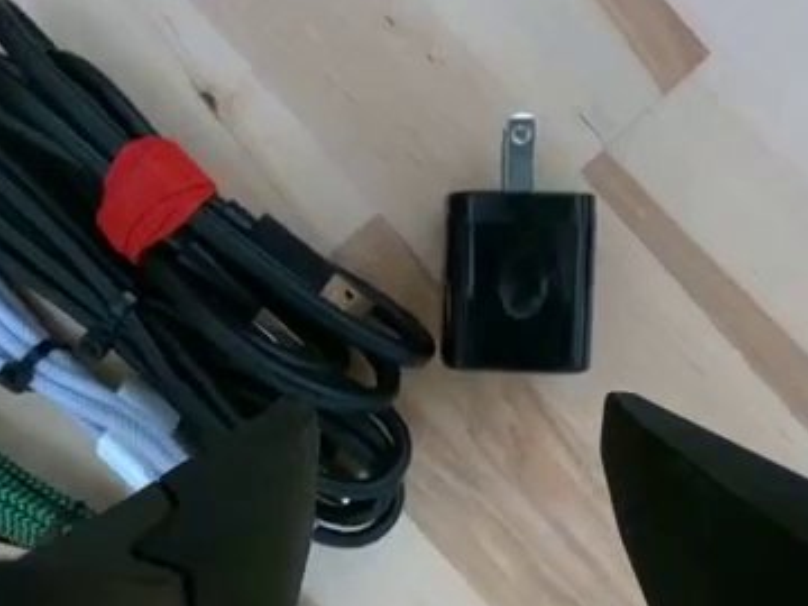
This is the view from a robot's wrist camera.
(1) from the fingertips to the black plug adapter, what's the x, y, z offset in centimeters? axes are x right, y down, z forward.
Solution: (1.4, -3.4, 4.1)
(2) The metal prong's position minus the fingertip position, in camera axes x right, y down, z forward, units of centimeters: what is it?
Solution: (1.6, -5.3, 5.3)
